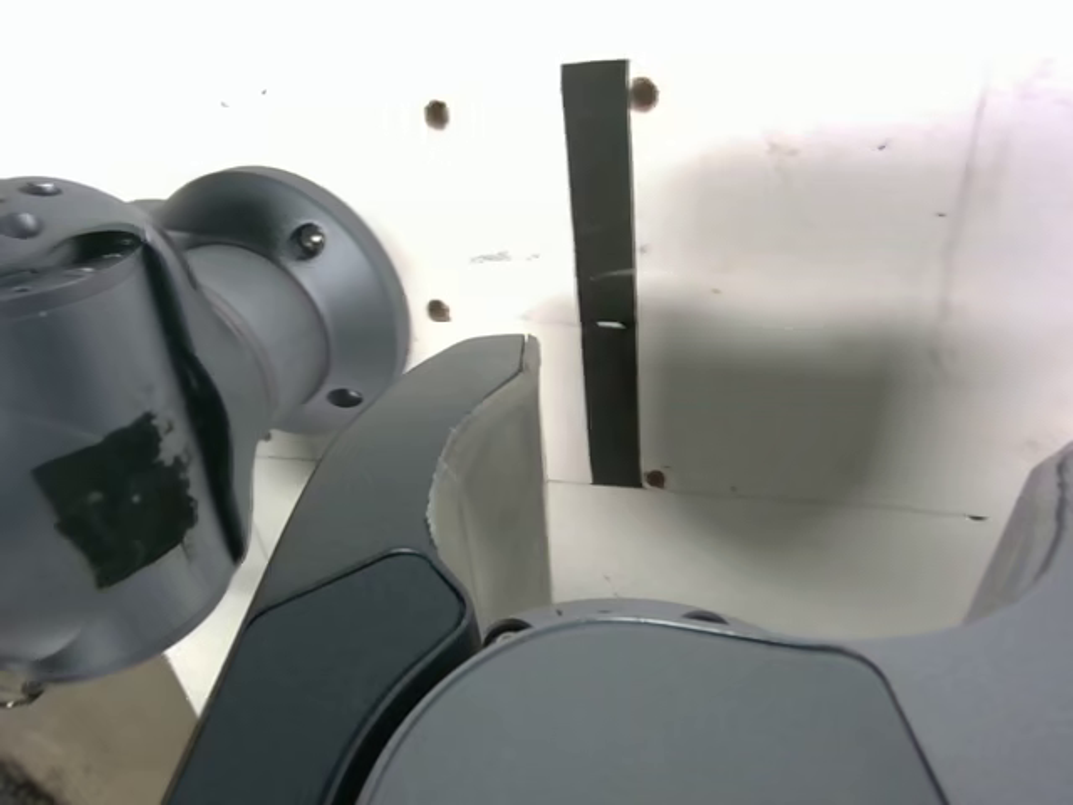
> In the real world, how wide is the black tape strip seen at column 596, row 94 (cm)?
roughly 1.9 centimetres
